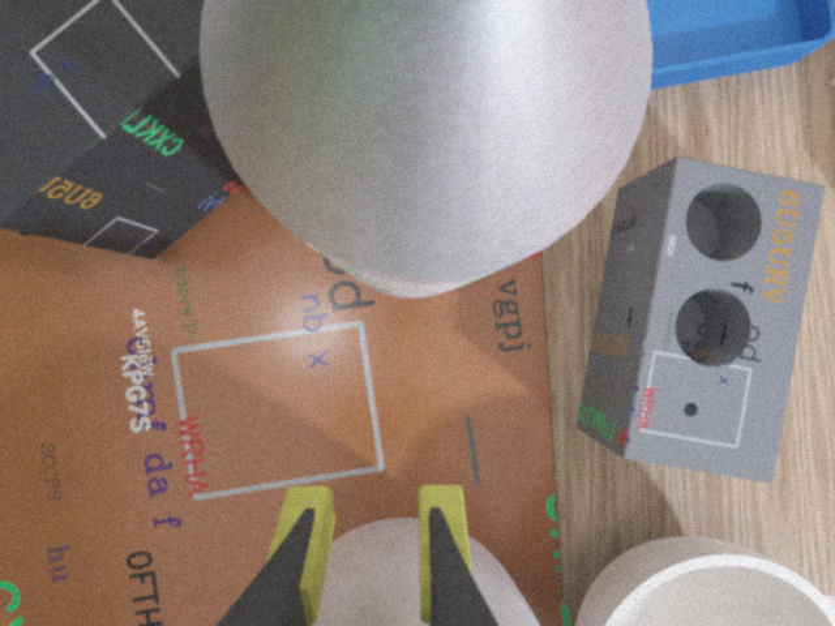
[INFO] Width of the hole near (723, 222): 0.024 metres
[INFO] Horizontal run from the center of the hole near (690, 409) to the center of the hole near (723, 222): 0.059 metres
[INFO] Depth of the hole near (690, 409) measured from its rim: 0.004 metres
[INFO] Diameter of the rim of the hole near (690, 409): 0.004 metres
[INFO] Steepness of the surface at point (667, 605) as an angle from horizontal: 0 deg
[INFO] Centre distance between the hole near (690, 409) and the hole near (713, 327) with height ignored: 0.026 metres
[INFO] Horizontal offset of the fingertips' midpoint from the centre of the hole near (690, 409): 0.096 metres
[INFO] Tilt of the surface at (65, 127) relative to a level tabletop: 0 deg
